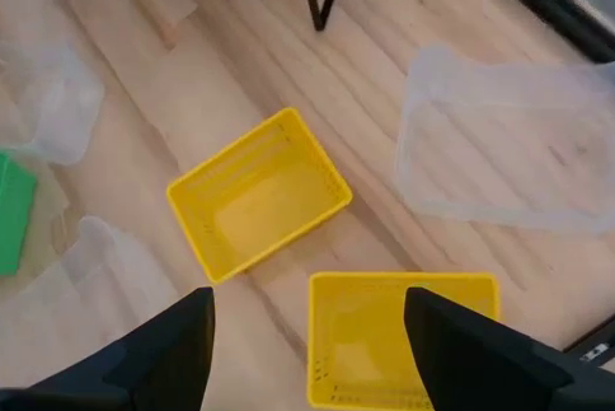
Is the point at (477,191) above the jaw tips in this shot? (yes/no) Yes.
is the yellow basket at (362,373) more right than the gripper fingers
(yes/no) Yes
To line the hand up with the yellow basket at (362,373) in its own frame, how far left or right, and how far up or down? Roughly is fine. Move 7 centimetres to the right and 20 centimetres down.
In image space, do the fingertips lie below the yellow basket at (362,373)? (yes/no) No.
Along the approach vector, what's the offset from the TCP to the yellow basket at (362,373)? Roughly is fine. Estimated 22 centimetres.
